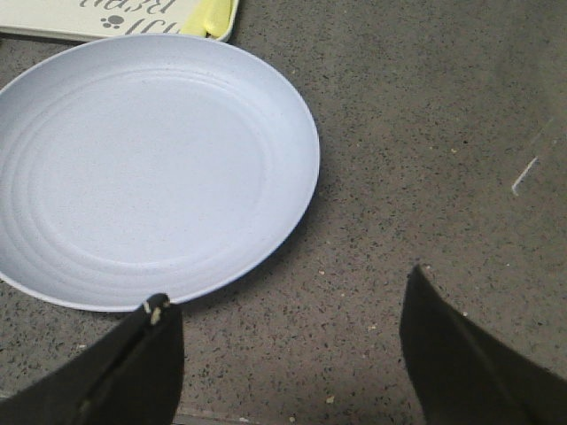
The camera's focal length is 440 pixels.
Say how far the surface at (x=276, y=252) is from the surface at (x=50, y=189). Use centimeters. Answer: approx. 16.0 centimeters
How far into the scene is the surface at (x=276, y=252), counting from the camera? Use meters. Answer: approx. 0.282 meters
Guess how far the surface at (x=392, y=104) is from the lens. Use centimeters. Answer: approx. 36.2 centimeters
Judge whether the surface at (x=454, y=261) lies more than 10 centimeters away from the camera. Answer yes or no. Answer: yes
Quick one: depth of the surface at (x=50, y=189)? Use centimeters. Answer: approx. 29.8 centimeters
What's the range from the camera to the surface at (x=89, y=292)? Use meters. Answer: approx. 0.245 meters
